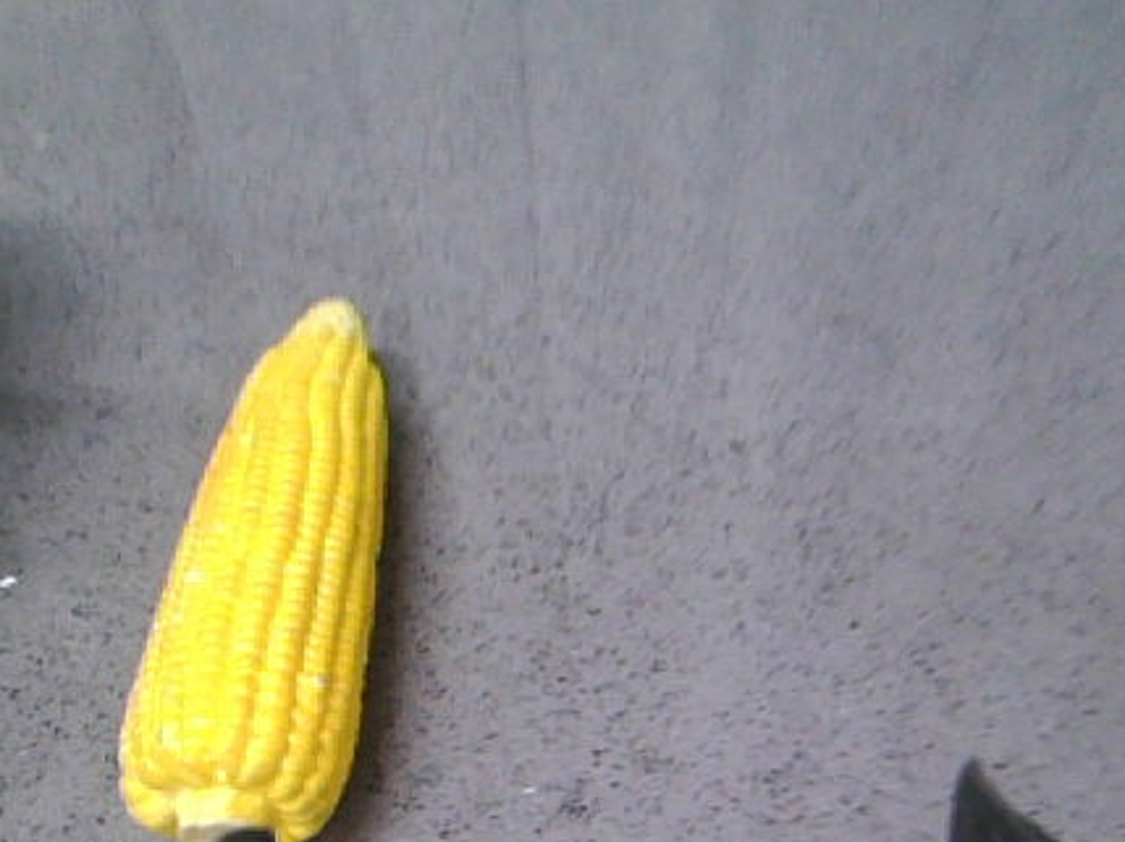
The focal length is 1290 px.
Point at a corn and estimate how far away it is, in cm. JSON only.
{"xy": [239, 733], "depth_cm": 27.5}
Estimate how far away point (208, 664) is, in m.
0.28
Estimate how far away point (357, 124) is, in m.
0.52
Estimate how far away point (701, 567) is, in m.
0.36
